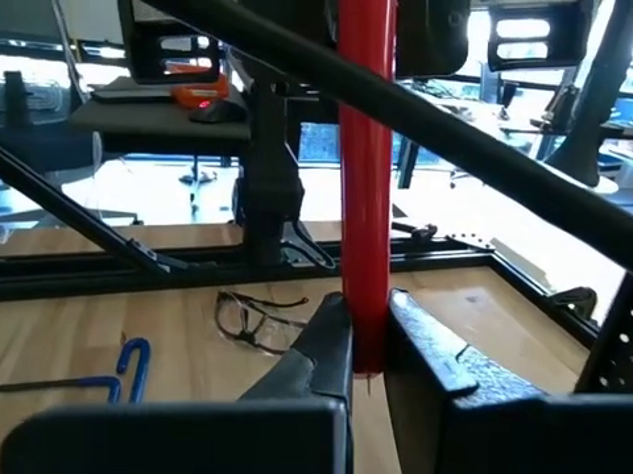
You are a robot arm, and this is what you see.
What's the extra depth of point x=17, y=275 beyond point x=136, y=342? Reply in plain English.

7.6 cm more distance.

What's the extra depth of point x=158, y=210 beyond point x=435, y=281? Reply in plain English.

168.6 cm more distance.

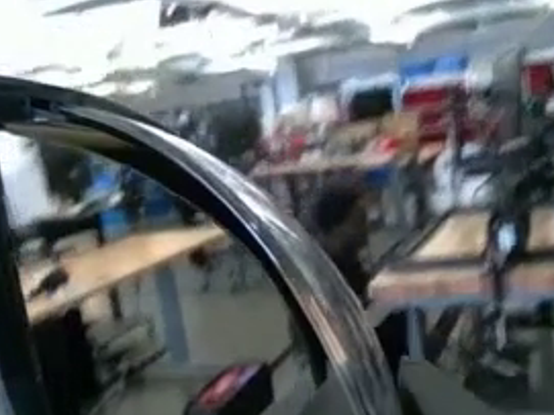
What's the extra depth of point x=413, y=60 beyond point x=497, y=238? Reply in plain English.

325.6 cm more distance.

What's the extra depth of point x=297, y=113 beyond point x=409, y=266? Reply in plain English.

318.9 cm more distance.

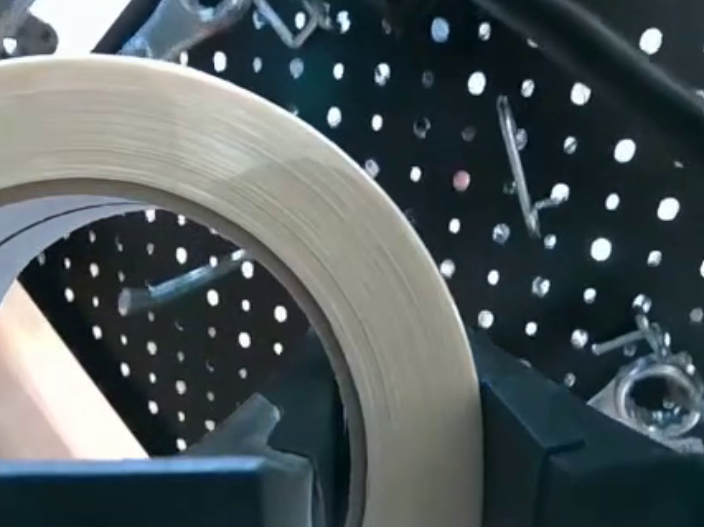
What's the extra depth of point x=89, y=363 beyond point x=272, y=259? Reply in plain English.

21.3 cm more distance.

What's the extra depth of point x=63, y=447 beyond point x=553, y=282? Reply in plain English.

7.0 cm more distance.

